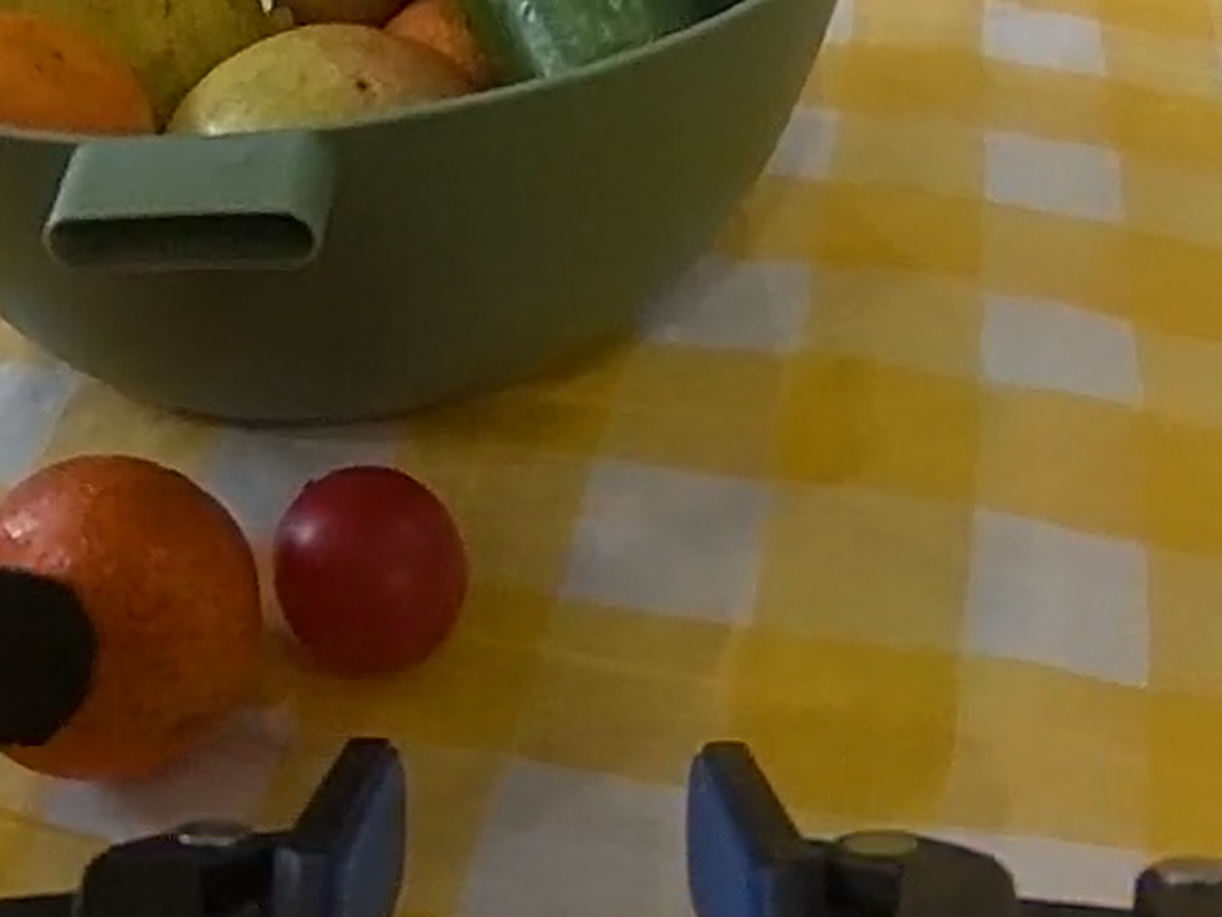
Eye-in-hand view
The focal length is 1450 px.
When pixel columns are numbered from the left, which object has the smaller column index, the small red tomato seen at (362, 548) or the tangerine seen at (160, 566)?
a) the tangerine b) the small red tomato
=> a) the tangerine
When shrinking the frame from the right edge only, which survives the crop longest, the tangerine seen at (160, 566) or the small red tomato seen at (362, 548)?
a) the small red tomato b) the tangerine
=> b) the tangerine
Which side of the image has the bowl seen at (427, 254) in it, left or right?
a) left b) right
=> a) left
